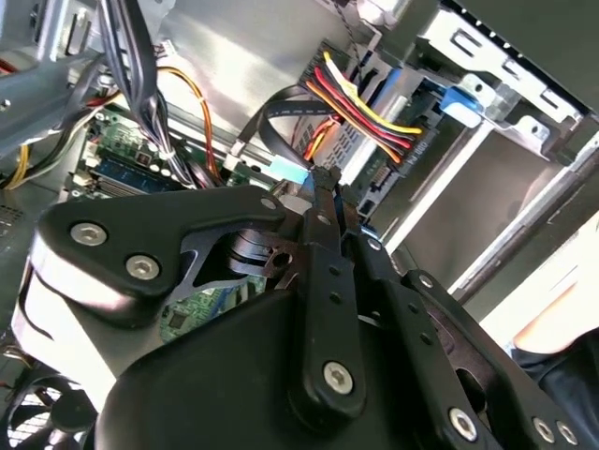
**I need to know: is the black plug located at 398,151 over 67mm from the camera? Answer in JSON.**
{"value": true}

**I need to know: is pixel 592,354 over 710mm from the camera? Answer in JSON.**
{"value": false}

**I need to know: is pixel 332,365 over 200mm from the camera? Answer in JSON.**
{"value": false}

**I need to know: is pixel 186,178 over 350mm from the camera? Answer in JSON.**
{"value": false}

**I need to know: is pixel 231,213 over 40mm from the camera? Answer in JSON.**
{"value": true}

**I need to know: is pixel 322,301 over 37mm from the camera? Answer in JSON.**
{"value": true}

